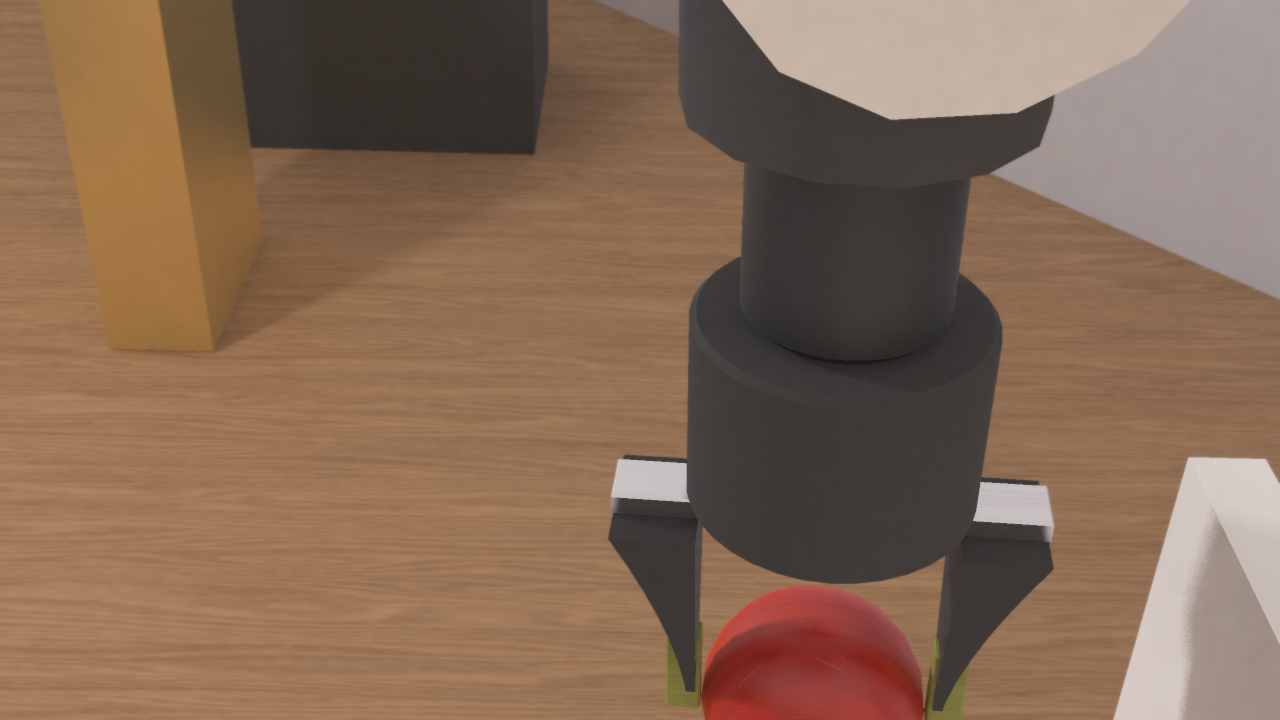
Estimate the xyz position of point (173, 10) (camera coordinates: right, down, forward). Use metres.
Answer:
(-0.704, -0.527, 2.274)

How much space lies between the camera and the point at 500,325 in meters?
2.638

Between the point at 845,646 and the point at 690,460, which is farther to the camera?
the point at 845,646

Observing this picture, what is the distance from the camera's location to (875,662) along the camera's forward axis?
0.394 m

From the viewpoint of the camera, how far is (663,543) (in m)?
0.363

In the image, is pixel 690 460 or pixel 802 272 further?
pixel 690 460

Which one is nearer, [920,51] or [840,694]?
[920,51]

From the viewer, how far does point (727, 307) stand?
1.124 ft

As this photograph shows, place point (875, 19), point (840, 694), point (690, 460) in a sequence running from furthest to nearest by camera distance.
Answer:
point (840, 694), point (690, 460), point (875, 19)

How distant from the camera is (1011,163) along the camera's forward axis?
3.133 m

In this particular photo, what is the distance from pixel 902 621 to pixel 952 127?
6.026 ft

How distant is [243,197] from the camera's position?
271.2cm

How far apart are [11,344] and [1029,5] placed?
2.565 m

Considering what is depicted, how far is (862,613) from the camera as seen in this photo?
40.5 centimetres

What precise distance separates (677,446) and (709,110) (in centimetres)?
207.5

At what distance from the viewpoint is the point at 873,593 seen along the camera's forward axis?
208.9 centimetres

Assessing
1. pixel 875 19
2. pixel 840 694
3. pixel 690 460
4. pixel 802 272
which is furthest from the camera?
pixel 840 694

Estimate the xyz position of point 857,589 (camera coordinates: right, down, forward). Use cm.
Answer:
(30.2, 31.9, 209.5)

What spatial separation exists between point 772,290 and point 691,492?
63 mm

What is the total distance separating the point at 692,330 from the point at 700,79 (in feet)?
0.216

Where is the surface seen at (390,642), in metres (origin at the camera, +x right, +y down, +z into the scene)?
(-0.329, 0.372, 1.987)

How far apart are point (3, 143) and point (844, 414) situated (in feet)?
10.568

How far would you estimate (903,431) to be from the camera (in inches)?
12.48
